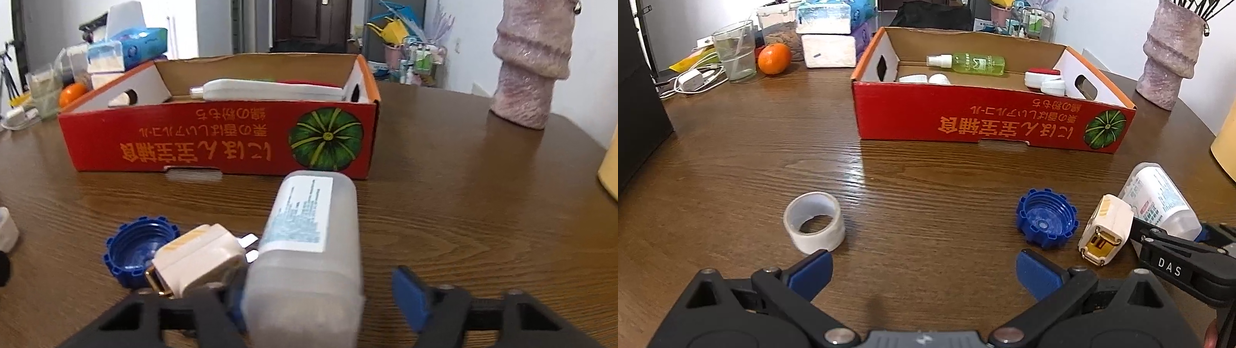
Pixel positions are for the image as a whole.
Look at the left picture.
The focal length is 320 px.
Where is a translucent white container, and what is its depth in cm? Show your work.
Position in the image: (311, 256)
Opposite edges: (250, 265), (360, 263)
Size in the image = √((360 − 250)² + (265 − 263)²) = 110 px
Actual size ≈ 3.9 cm
Depth = focal length × actual size ÷ size in the image = 320 × 3.9 ÷ 110 = 11.3 cm
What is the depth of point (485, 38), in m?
1.21
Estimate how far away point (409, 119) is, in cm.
41.0
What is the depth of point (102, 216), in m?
0.22
